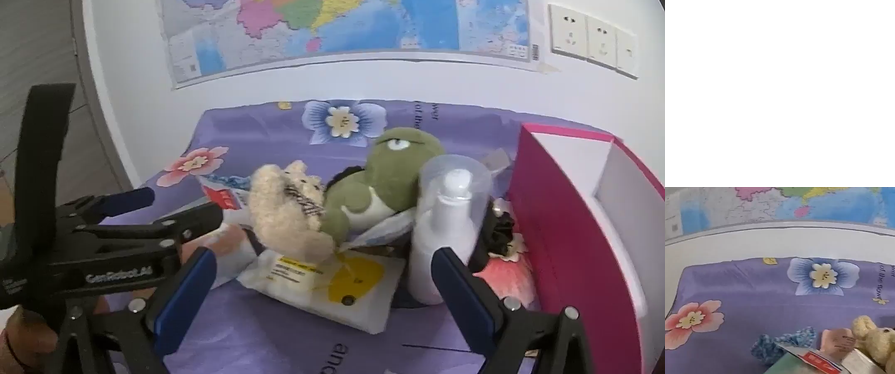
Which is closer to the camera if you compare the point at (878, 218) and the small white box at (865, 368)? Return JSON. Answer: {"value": "small white box at (865, 368)"}
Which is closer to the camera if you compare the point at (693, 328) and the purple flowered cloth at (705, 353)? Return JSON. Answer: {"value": "purple flowered cloth at (705, 353)"}
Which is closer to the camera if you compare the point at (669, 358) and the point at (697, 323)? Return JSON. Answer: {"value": "point at (669, 358)"}
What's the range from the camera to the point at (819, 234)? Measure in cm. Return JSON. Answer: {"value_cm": 42.9}
